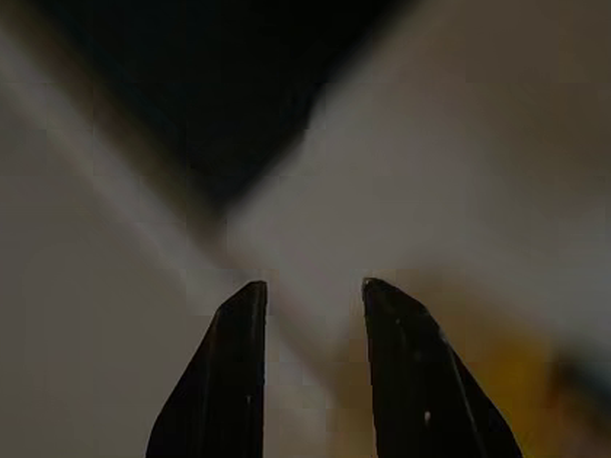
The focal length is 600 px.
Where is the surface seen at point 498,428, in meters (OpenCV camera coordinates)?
(0.025, 0.025, 0.076)

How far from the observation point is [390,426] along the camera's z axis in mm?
90

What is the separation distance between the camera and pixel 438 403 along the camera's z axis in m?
0.08

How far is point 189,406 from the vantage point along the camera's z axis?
0.250 feet

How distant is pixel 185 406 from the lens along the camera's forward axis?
0.08 m

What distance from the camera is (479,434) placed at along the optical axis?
0.07 m

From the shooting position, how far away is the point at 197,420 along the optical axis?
0.07 metres

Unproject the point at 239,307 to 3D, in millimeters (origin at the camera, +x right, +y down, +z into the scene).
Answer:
(-11, 13, 96)

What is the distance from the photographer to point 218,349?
0.09 metres

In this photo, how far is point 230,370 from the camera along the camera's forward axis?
0.08 m

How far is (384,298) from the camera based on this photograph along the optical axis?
9.9cm

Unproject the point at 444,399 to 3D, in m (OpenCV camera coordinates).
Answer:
(0.018, 0.022, 0.078)
